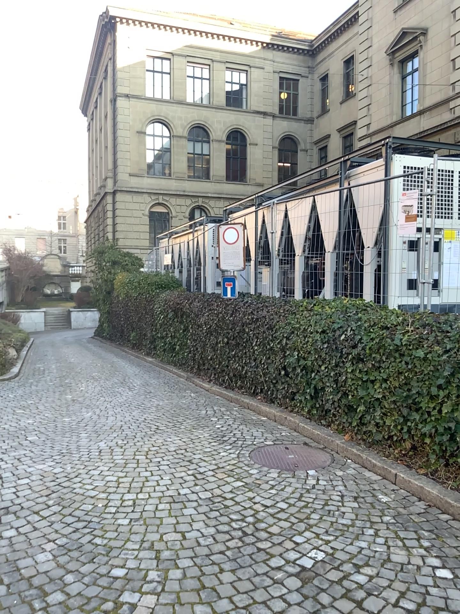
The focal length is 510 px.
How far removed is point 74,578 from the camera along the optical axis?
270 centimetres

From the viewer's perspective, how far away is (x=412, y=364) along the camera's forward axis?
4.19m

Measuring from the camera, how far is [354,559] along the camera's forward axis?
9.40 ft

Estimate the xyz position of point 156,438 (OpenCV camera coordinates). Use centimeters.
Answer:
(-70, 133, 493)

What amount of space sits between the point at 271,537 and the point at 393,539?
0.72 m

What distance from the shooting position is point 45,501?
359 centimetres

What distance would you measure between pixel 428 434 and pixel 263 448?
4.84 feet

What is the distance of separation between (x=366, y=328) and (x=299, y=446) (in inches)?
49.5

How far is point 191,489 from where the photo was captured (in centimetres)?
381

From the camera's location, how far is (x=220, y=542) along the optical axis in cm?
306

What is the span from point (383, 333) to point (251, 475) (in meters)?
1.68

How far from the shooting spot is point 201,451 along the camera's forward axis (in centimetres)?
463

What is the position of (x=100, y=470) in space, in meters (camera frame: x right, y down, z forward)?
(-1.04, 1.37, 4.16)

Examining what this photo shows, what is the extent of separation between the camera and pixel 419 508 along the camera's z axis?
11.2ft

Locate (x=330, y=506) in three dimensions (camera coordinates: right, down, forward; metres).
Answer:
(0.69, 1.40, 3.50)

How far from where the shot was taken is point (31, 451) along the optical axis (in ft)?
14.9
